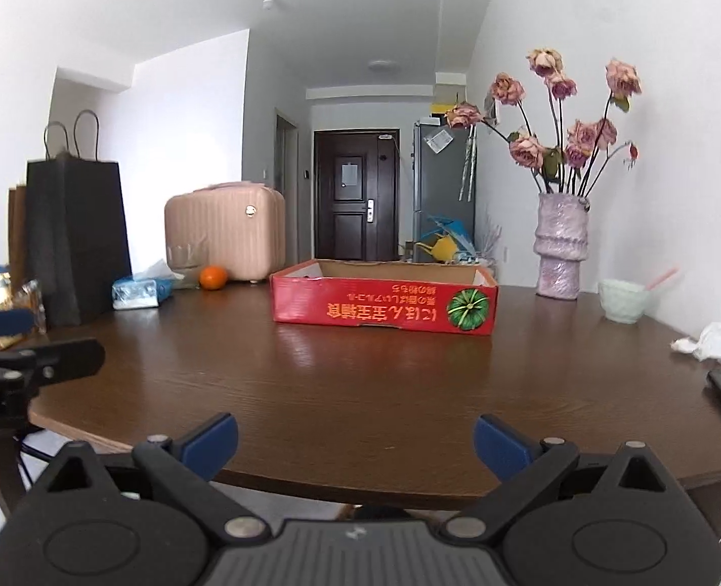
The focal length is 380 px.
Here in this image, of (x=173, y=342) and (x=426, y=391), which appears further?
(x=173, y=342)

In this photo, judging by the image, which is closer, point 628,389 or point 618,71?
point 628,389

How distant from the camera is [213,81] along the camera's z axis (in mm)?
2833

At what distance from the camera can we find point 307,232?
4.998 meters

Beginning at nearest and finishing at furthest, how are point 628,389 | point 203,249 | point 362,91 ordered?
point 628,389 < point 203,249 < point 362,91

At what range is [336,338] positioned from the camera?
496mm

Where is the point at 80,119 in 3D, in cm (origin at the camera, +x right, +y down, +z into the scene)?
(-304.8, -201.4, 296.4)

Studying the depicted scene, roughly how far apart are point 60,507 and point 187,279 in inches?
33.91

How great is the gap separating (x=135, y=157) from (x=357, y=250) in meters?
3.163

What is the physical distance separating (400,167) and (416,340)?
190.15 inches

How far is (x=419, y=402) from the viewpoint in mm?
322

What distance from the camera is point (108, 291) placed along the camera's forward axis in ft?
2.131

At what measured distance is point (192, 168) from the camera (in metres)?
2.997

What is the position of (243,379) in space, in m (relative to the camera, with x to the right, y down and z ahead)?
(-0.120, 0.087, 0.364)

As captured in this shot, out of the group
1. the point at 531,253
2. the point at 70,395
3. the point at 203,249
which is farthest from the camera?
the point at 531,253

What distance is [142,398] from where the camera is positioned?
310 millimetres

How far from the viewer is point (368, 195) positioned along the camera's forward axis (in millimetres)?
5077

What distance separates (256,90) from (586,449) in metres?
3.696

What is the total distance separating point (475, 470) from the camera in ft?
0.731

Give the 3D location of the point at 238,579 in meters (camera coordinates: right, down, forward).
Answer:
(-0.017, 0.039, 0.039)

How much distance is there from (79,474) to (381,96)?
5.206m

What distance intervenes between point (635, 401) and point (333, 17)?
3460 mm

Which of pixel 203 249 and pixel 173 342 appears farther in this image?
pixel 203 249
